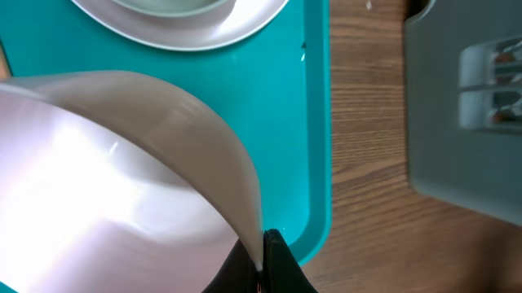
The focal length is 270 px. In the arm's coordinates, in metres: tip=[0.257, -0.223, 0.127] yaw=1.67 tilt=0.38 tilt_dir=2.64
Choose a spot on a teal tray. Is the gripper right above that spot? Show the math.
Teal tray: at (259, 78)
Going straight down, the gripper lands at: (225, 165)
Offset right in the image ≈ 0.028 m
Offset up in the image ≈ 0.072 m
Image right, in the arm's axes = (cos(yaw), sin(yaw)) = (cos(1.67), sin(1.67)) = (-0.099, 0.995)
Image up, in the arm's axes = (-sin(yaw), cos(yaw)) = (-0.995, -0.099)
Move = offset right × image right + offset up × image up = 0.028 × (-0.099, 0.995) + 0.072 × (-0.995, -0.099) = (-0.074, 0.021) m
Goal = tip + move = (0.257, -0.223) + (-0.074, 0.021) = (0.183, -0.202) m
Length of the move = √((-0.074)² + 0.021²) = 0.077 m
Lined up (within 0.02 m)? 0.077 ≥ 0.02, so no
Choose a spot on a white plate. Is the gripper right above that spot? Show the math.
White plate: at (207, 31)
Going straight down, the gripper lands at: (225, 165)
Offset right in the image ≈ -0.013 m
Offset up in the image ≈ 0.103 m
Image right, in the arm's axes = (cos(yaw), sin(yaw)) = (cos(1.67), sin(1.67)) = (-0.099, 0.995)
Image up, in the arm's axes = (-sin(yaw), cos(yaw)) = (-0.995, -0.099)
Move = offset right × image right + offset up × image up = -0.013 × (-0.099, 0.995) + 0.103 × (-0.995, -0.099) = (-0.101, -0.023) m
Goal = tip + move = (0.257, -0.223) + (-0.101, -0.023) = (0.156, -0.246) m
Length of the move = √((-0.101)² + (-0.023)²) = 0.104 m
Lined up (within 0.02 m)? 0.104 ≥ 0.02, so no
